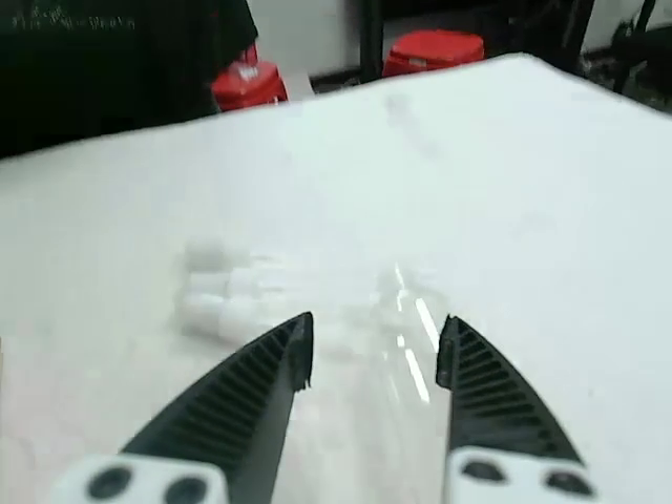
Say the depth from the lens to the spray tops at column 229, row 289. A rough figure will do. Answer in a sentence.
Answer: The range from the camera to the spray tops at column 229, row 289 is 24 cm.
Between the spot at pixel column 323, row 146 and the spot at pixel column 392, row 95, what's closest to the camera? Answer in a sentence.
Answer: The spot at pixel column 323, row 146 and the spot at pixel column 392, row 95 differ in depth, and the closer of them is the spot at pixel column 323, row 146.
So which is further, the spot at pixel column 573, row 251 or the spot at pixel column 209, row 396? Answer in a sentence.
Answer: Between the spot at pixel column 573, row 251 and the spot at pixel column 209, row 396, the object deeper in the scene is the spot at pixel column 573, row 251.
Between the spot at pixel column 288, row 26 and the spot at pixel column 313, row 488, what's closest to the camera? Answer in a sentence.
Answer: Looking at the spot at pixel column 288, row 26 and the spot at pixel column 313, row 488, what sits nearer the lens is the spot at pixel column 313, row 488.
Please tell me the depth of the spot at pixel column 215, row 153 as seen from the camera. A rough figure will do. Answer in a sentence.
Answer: In camera coordinates, the spot at pixel column 215, row 153 has a depth of 38 cm.
